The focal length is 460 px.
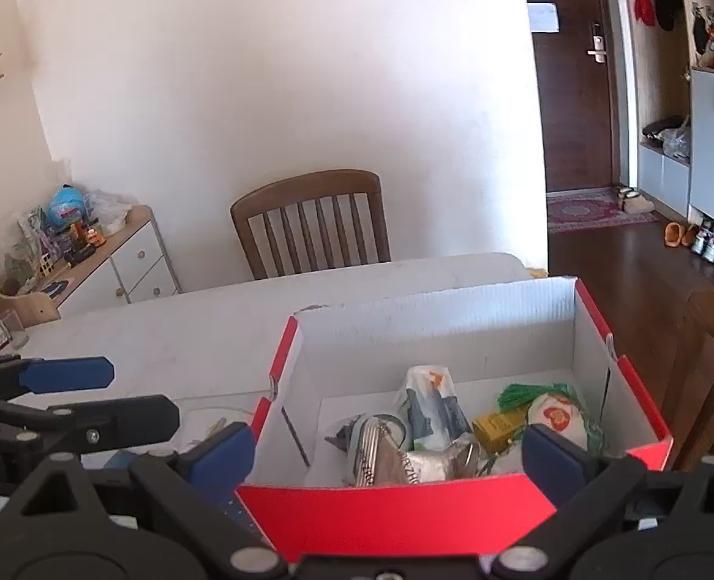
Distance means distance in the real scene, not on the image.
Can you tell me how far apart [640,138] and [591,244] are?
1.01 metres

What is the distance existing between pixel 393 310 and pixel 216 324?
1.197ft

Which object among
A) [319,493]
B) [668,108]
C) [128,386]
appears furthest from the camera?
[668,108]

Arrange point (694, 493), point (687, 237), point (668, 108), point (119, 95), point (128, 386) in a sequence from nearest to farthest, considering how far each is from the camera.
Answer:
point (694, 493), point (128, 386), point (119, 95), point (687, 237), point (668, 108)

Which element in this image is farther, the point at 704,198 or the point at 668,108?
the point at 668,108

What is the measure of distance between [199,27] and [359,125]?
59.1 cm

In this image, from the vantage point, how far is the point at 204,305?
0.76 meters

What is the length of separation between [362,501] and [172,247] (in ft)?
4.73

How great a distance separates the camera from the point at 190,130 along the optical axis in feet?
4.30

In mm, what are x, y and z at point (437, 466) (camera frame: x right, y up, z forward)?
(56, -124, 300)

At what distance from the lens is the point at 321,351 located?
457mm

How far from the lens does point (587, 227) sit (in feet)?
8.03

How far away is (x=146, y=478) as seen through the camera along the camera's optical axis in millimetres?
76

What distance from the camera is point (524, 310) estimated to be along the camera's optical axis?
0.41 metres

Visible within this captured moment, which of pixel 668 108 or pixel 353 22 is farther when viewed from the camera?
pixel 668 108

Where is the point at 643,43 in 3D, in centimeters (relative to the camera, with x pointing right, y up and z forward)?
(178.6, 163.5, 218.6)

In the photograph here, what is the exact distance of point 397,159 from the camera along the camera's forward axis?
1.34m

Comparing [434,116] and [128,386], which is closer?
[128,386]

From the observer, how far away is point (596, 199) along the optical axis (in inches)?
107.80

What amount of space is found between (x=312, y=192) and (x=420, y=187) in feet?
1.10

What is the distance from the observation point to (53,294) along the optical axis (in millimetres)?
966

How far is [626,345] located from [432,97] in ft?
3.81

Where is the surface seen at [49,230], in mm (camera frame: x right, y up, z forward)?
(-1017, 213, 1251)
